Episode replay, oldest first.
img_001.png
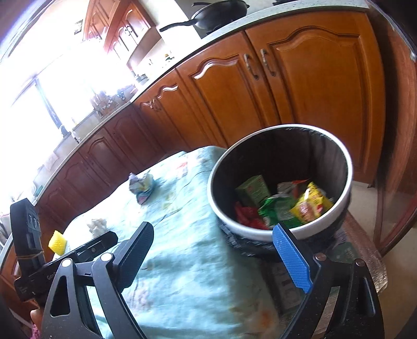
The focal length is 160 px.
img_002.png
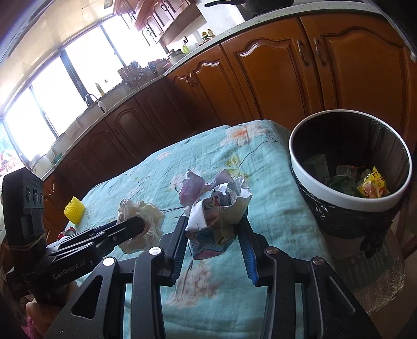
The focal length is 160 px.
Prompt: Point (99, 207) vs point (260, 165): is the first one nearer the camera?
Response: No.

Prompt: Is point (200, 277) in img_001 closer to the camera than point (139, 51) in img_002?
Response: Yes.

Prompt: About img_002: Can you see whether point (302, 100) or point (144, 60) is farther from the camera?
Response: point (144, 60)

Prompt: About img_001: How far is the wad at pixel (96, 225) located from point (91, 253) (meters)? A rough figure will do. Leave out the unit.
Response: 0.24

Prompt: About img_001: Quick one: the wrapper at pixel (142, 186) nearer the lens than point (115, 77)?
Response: Yes.

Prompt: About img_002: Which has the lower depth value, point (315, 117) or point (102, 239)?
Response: point (102, 239)

